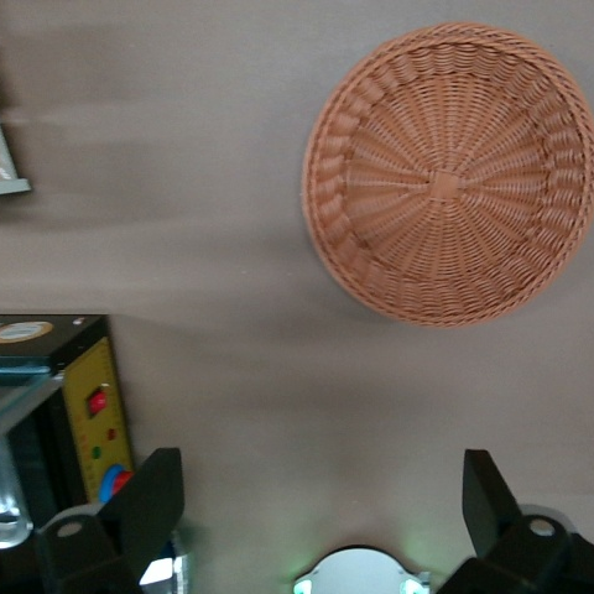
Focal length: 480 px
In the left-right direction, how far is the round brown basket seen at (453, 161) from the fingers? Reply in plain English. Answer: 111 millimeters right to line up with the round brown basket.
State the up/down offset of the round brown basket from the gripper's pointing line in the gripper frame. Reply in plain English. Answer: A correction of 143 millimeters up.
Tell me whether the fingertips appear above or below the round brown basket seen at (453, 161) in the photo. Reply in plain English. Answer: In the photo, the fingertips are below the round brown basket seen at (453, 161).
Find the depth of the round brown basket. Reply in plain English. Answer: 510 millimeters, roughly.
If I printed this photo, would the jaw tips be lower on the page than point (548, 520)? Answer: No.
